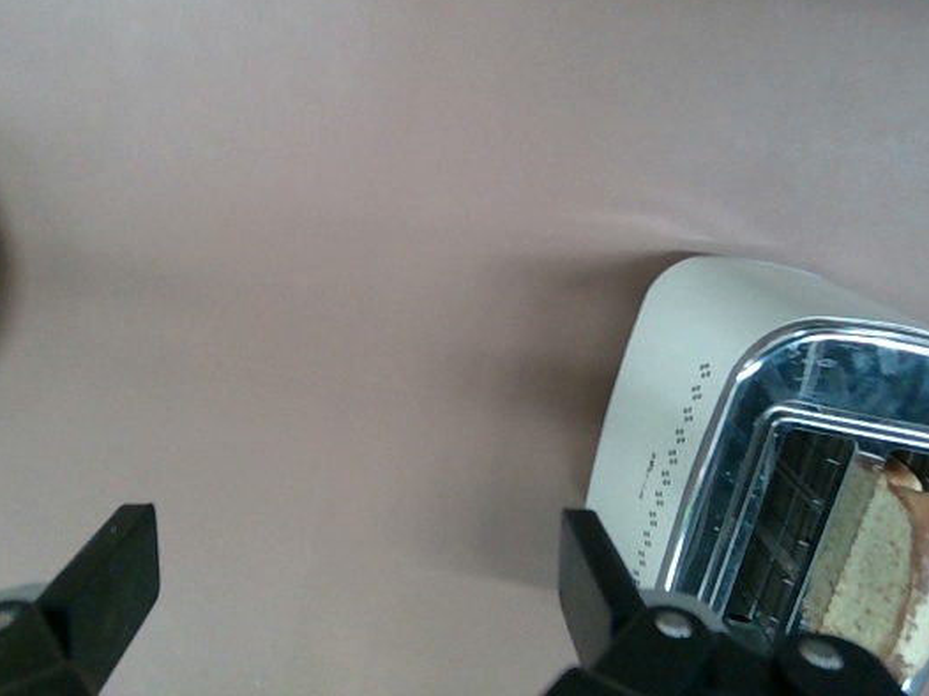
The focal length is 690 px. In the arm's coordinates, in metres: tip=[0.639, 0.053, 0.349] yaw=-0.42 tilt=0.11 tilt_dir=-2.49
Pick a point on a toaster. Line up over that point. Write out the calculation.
Toaster: pixel (765, 377)
Spot straight below the gripper: (415, 257)
Gap right in the image ≈ 0.177 m
Gap up in the image ≈ -0.027 m
Image right, in the arm's axes = (cos(yaw), sin(yaw)) = (cos(-0.42), sin(-0.42)) = (0.913, -0.408)
Image up, in the arm's axes = (-sin(yaw), cos(yaw)) = (0.408, 0.913)
Move = gap right * image right + gap up * image up = 0.177 * (0.913, -0.408) + (-0.027) * (0.408, 0.913) = (0.151, -0.097) m
Goal = tip + move = (0.639, 0.053) + (0.151, -0.097) = (0.790, -0.044) m
Distance to move = sqrt(0.151^2 + (-0.097)^2) = 0.179 m
Lined up already (within 0.02 m)? 0.179 >= 0.02, so no
